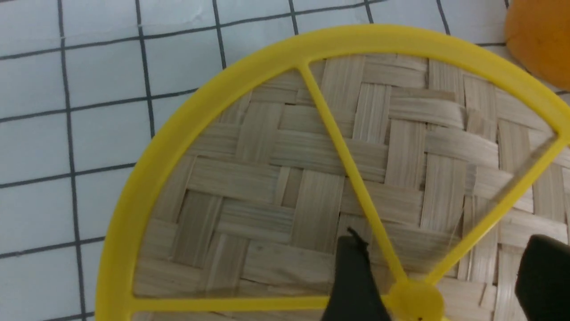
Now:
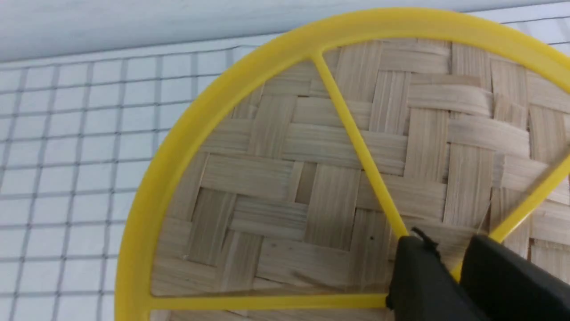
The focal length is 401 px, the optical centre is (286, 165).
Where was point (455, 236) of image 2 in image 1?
moved
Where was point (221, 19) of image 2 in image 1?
out of view
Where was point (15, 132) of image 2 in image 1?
out of view
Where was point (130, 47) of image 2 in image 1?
out of view
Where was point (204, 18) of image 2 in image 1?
out of view
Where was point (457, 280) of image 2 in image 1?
on the gripper
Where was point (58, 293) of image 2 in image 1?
out of view
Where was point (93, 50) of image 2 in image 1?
out of view
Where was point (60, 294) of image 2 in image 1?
out of view
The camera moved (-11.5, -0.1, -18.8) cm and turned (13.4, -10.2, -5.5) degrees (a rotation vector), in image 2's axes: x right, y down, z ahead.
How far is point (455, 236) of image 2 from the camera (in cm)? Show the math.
Same point in image 1: it moved, so can't triangulate
Depth ≈ 12.8 cm
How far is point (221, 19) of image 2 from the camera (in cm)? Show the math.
Same point in image 1: out of view, so can't triangulate
Depth ≈ 52.3 cm
